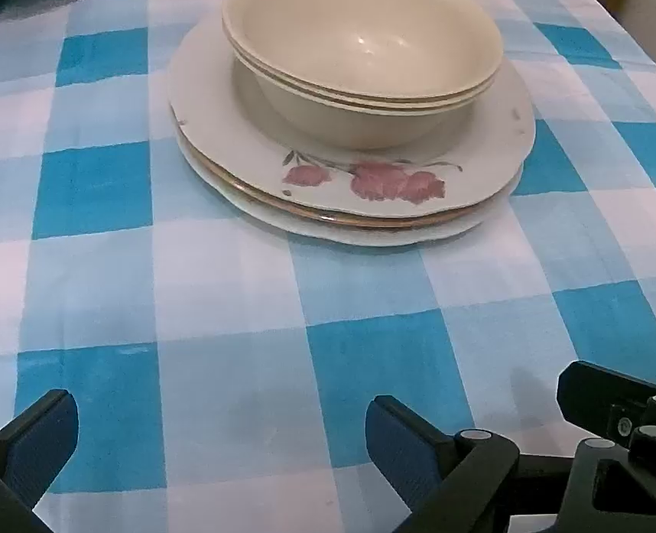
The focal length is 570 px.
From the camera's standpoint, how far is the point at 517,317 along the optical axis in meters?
0.230

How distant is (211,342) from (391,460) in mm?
97

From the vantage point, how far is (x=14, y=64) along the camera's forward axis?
296 mm

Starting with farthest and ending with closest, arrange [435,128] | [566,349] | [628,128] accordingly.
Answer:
[628,128], [435,128], [566,349]

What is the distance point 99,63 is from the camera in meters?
0.299

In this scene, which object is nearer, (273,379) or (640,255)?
(273,379)

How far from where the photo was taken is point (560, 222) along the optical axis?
266mm

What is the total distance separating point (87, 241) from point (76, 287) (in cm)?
2.3

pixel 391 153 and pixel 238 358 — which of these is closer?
pixel 238 358

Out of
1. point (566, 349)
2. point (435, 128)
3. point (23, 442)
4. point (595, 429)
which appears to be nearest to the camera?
point (23, 442)

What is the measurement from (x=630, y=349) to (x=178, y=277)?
0.648 ft

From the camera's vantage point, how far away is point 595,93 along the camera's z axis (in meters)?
0.340

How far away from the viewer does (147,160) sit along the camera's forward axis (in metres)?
0.257

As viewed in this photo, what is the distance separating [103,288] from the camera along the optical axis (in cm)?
21.4

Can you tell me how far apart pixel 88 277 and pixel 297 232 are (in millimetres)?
88

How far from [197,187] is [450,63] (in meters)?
0.127

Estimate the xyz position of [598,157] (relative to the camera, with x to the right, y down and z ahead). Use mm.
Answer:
(158, -62, 301)

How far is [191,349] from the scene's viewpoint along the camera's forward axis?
0.204 meters

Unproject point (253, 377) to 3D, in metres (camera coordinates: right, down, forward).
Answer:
(-0.026, 0.040, 0.201)

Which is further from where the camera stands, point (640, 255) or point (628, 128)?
point (628, 128)

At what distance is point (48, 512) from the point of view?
0.160 metres

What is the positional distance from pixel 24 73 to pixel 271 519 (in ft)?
0.920

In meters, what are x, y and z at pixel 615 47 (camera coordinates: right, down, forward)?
(0.233, -0.168, 0.387)
